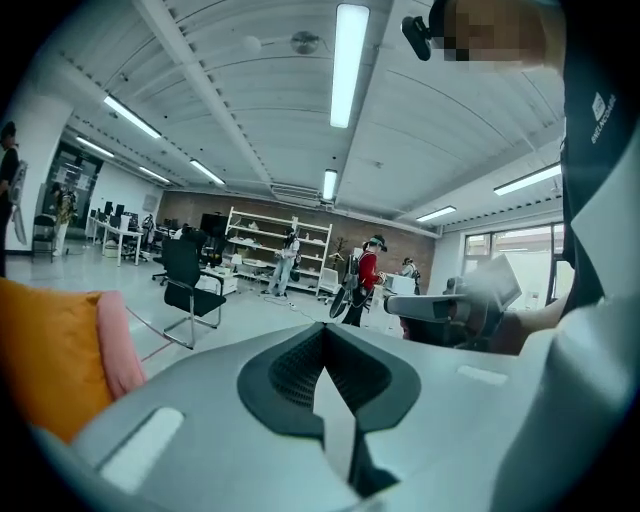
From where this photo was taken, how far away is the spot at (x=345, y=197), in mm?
3860
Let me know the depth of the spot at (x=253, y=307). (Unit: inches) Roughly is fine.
93
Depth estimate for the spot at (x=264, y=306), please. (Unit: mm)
2530
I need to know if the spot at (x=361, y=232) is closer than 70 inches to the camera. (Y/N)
N.
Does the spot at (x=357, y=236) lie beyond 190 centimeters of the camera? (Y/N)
Y.
